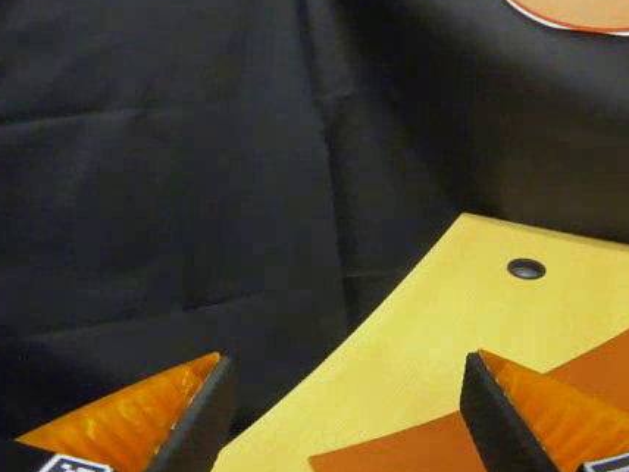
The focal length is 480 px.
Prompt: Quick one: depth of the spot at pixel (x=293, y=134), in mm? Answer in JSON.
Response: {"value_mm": 703}

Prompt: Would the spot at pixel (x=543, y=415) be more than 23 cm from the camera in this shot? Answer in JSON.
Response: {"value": false}

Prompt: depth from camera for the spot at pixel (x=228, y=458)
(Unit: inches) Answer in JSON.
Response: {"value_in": 12.9}

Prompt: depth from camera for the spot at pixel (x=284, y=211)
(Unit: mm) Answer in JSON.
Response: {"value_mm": 739}

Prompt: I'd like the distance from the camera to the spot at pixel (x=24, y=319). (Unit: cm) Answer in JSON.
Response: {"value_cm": 60.0}

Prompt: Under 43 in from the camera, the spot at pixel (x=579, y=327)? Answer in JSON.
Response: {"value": true}

